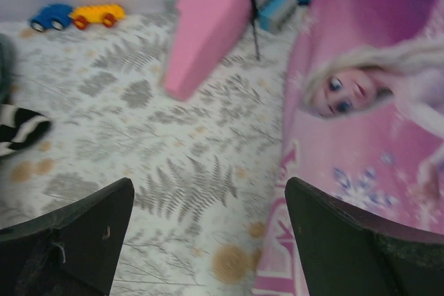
Robot, is the floral cloth near (208,229) under 0.092 m from your finger tips? Answer yes or no. Answer: No
